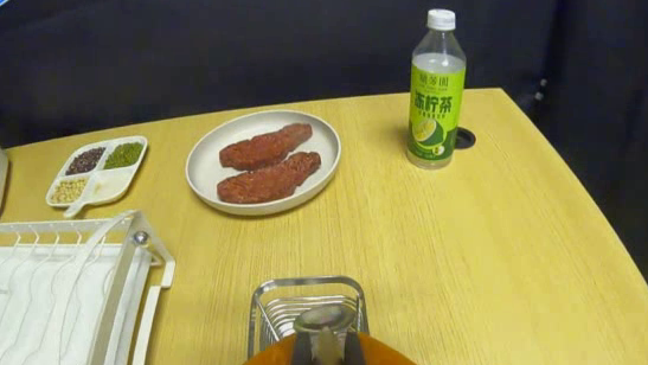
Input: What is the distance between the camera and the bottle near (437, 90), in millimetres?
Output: Depth: 391 mm.
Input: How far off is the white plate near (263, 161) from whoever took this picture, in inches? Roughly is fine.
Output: It's 19 in away.
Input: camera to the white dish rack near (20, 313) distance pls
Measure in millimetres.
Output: The camera is 312 mm from the white dish rack near (20, 313).
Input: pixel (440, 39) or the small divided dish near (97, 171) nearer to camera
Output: Pixel (440, 39) sits closer.
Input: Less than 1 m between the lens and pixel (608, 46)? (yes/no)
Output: Yes
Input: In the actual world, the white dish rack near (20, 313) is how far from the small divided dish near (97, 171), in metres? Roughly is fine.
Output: About 0.27 m.
